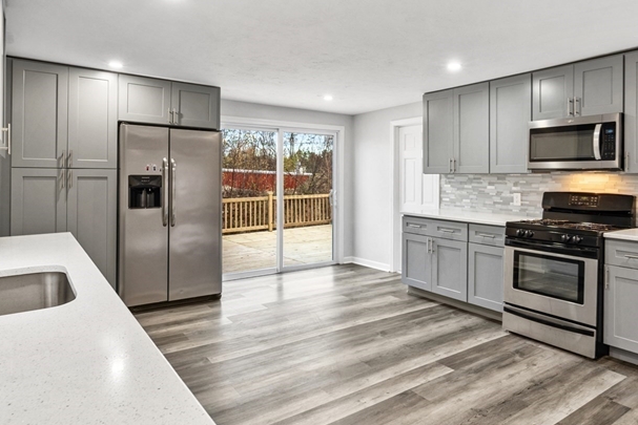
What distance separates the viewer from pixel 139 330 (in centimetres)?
131

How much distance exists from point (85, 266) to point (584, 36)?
10.4 ft

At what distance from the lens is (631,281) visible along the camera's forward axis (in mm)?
2918

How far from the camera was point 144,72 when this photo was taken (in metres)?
4.36

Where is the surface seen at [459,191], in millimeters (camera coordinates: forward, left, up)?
(5017, -1602, 242)

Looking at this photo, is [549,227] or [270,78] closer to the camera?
[549,227]

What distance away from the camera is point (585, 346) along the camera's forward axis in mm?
3112

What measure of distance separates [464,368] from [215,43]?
2.82 metres

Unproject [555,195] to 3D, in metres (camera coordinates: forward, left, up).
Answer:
(3.81, -2.08, 0.15)

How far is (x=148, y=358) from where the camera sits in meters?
1.10

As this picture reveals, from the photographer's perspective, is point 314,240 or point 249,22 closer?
point 249,22

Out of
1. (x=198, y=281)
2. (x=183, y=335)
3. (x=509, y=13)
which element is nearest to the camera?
(x=509, y=13)

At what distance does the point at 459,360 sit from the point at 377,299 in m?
1.65

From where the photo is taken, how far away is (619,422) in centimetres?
232

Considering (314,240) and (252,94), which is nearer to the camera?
(252,94)

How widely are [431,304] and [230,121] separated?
3138 millimetres

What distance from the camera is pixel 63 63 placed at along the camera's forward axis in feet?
13.6

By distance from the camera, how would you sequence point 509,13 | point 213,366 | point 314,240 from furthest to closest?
point 314,240 > point 213,366 > point 509,13

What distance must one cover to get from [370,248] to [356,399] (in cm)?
373

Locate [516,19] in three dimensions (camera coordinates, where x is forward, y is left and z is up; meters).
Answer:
(2.54, -1.18, 1.15)

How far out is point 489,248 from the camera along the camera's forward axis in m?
3.98

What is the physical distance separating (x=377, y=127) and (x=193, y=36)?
341 centimetres

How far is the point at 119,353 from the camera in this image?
114 cm
